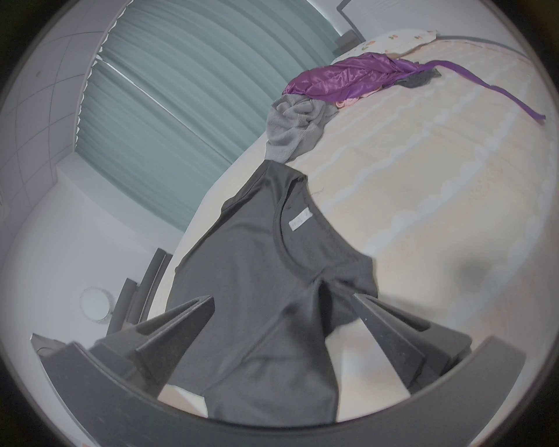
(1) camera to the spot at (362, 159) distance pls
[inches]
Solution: 6.8 in
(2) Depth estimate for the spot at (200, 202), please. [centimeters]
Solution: 200.9 cm
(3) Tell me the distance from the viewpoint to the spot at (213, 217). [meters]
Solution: 0.563 m
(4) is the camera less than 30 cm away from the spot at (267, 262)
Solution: Yes
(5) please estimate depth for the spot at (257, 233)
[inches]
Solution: 9.6 in
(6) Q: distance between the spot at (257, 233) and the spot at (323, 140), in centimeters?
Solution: 23.0 cm
